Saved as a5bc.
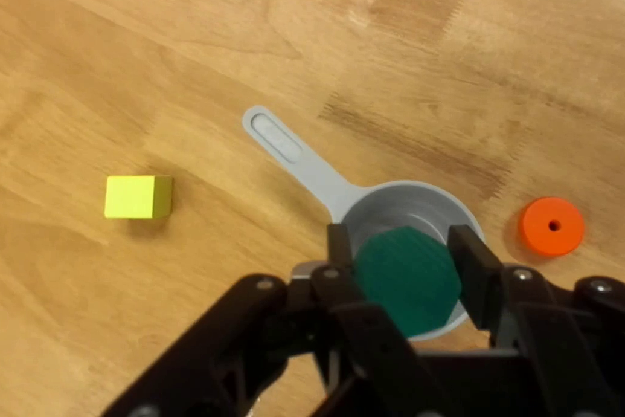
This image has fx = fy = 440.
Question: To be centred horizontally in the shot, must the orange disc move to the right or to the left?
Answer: left

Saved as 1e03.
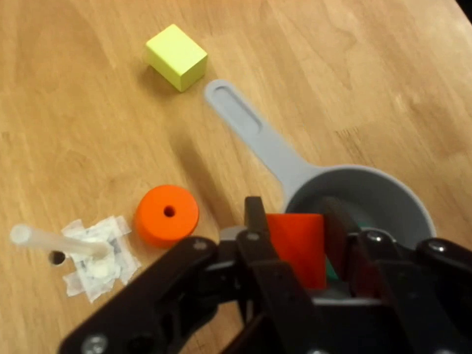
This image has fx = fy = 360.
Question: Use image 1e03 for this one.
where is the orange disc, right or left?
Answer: left

